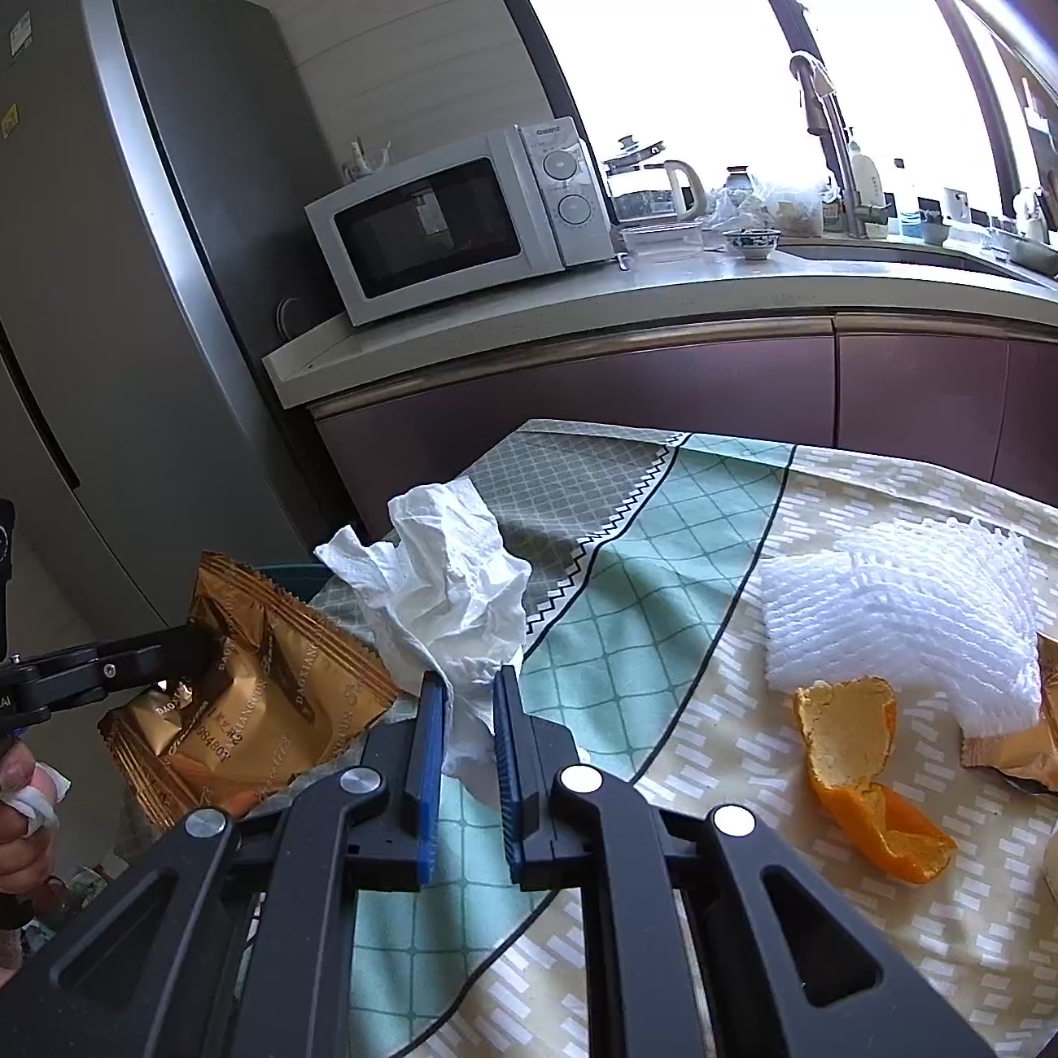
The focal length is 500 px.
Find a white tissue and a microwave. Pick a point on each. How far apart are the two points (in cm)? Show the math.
White tissue: at (440, 596), depth ≈ 12.1 cm
Microwave: at (499, 207), depth ≈ 59.5 cm
Offset in the image plane ≈ 53.2 cm
Depth offset = 59.5 - 12.1 = 47.4 cm
Straight-line distance = sqrt(offset in the image plane^2 + depth offset^2) = sqrt(53.2^2 + 47.4^2) = 71.3 cm
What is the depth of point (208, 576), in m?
0.166
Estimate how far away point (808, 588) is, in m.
0.190
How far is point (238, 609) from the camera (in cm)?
16.5
